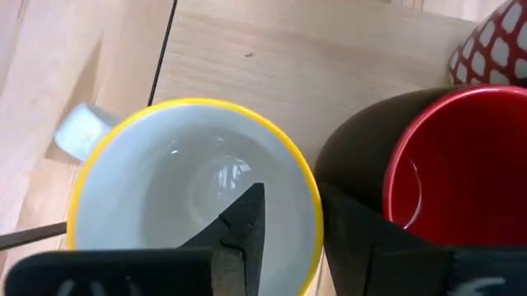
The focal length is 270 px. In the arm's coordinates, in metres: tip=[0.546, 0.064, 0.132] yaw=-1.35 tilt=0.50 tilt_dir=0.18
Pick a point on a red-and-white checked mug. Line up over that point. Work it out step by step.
Red-and-white checked mug: at (498, 49)
Going straight down, the gripper lands at: (280, 191)
Error right in the image ≈ 0.129 m
Error up in the image ≈ 0.086 m
Image right, in the arm's axes = (cos(yaw), sin(yaw)) = (cos(-1.35), sin(-1.35)) = (0.219, -0.976)
Image up, in the arm's axes = (-sin(yaw), cos(yaw)) = (0.976, 0.219)
Move = error right * image right + error up * image up = 0.129 * (0.219, -0.976) + 0.086 * (0.976, 0.219) = (0.112, -0.107) m
Goal = tip + move = (0.546, 0.064) + (0.112, -0.107) = (0.658, -0.043) m
Length of the move = sqrt(0.112^2 + (-0.107)^2) = 0.155 m
Already lined up (within 0.02 m)? 0.155 >= 0.02, so no
